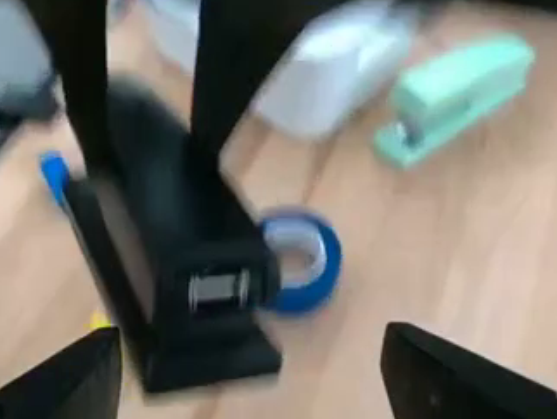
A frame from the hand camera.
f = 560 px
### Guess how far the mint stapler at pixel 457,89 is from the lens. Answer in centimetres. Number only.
34.6

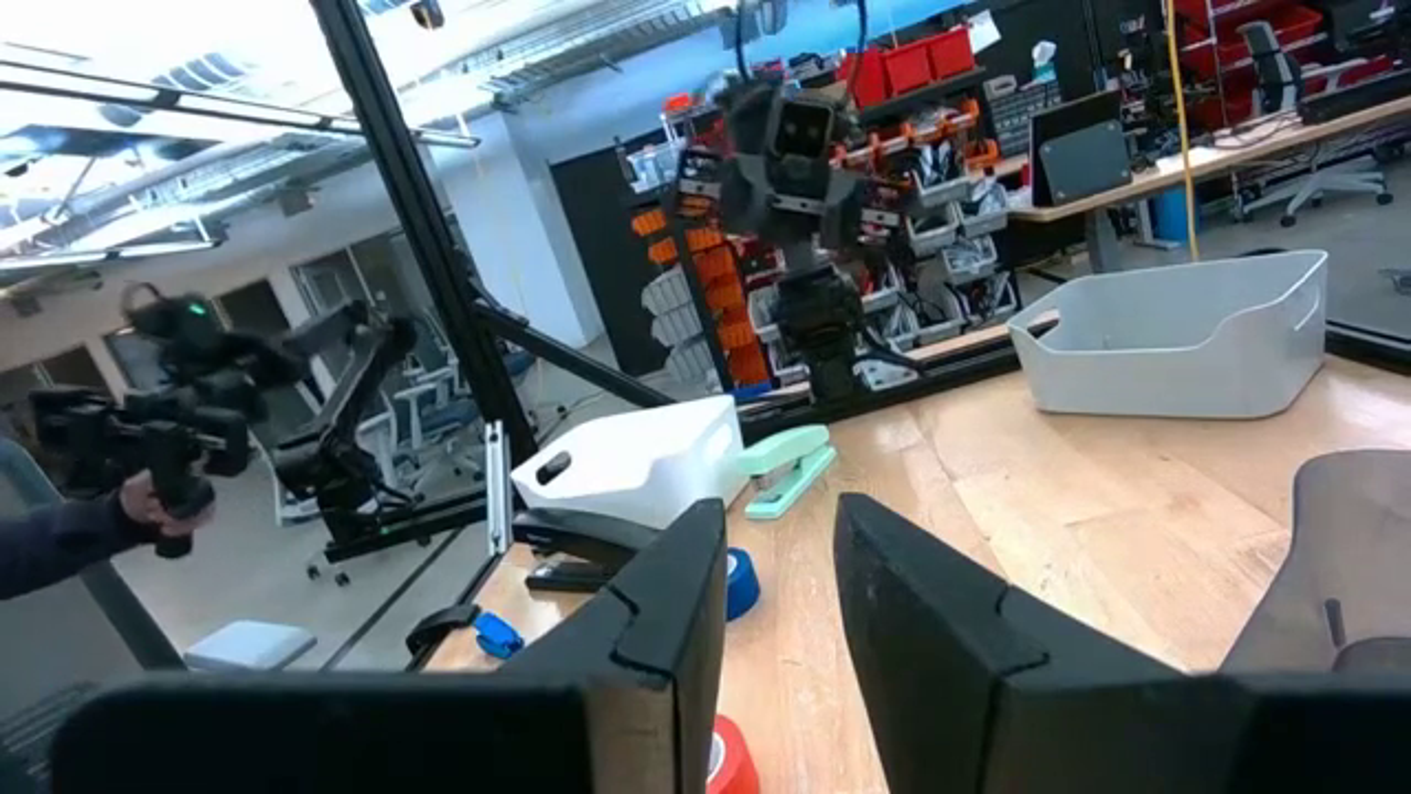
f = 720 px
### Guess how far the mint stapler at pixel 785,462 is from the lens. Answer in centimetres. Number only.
61.2

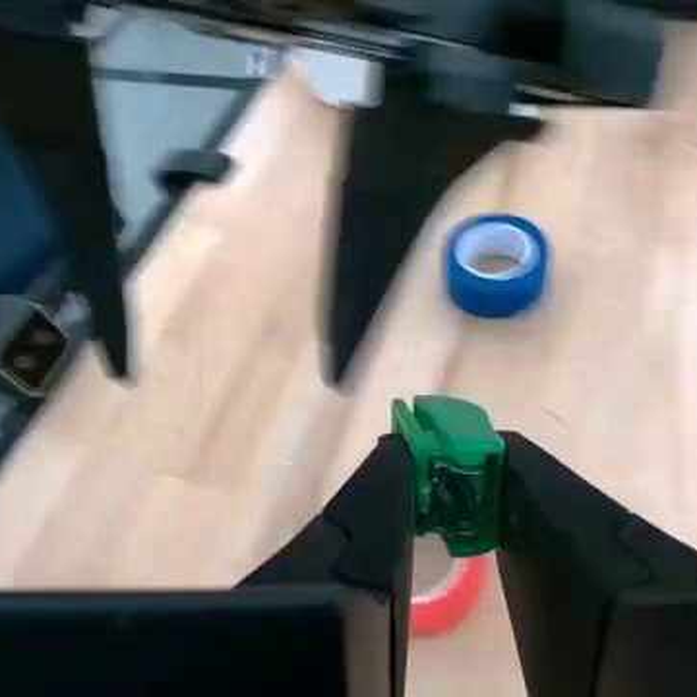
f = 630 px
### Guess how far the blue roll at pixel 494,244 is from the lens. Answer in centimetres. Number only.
36.8

